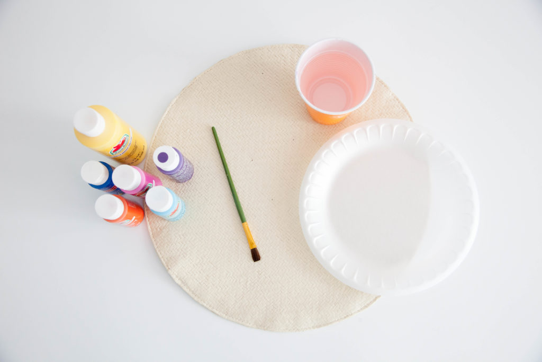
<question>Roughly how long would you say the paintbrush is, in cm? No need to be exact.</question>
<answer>19 cm.</answer>
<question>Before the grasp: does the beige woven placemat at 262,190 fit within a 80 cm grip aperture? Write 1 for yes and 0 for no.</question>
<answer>1</answer>
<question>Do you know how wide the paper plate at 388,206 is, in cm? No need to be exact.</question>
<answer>23 cm.</answer>
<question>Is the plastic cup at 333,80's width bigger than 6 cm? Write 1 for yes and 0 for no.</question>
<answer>1</answer>
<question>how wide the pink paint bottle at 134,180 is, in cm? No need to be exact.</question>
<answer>3 cm.</answer>
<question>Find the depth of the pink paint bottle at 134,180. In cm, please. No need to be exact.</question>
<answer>41 cm.</answer>
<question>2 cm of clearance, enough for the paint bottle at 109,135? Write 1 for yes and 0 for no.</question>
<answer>0</answer>
